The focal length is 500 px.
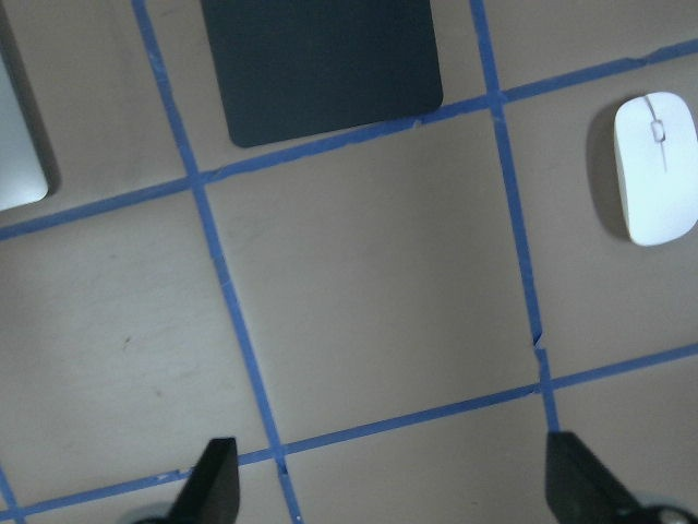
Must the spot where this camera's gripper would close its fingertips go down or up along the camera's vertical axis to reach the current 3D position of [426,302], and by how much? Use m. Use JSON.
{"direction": "up", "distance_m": 0.024}

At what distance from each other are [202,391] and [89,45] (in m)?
0.285

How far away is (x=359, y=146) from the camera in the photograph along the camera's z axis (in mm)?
389

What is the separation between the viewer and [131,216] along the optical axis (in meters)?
0.397

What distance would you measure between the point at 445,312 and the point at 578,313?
0.364ft

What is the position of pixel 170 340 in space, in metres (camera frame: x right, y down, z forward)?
(-0.154, 0.068, 0.419)

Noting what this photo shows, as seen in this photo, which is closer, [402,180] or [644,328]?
[402,180]

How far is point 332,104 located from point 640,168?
233 mm

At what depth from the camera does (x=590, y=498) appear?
118mm

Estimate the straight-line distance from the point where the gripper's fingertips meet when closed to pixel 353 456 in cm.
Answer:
30.7

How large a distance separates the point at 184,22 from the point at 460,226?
10.17 inches

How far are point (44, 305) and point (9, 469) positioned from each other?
0.528 feet

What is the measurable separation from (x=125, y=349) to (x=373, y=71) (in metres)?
0.301

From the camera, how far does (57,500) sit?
0.450 meters

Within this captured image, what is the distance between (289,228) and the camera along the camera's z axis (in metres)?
0.401

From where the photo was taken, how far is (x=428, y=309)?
0.416 m

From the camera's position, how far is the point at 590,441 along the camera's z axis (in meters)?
0.443

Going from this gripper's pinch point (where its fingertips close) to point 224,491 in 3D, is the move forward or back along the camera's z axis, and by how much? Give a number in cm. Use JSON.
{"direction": "back", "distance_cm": 3.0}

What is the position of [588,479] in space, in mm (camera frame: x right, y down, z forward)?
(55, 52, 119)

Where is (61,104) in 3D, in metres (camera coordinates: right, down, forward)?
(-0.222, -0.116, 0.379)

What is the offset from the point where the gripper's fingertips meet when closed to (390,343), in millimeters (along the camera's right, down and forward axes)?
(19, 11, 263)

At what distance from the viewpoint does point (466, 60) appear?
1.236ft

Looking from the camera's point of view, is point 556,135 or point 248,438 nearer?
point 556,135

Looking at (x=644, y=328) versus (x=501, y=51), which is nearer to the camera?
(x=501, y=51)

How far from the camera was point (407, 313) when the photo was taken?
0.417 meters
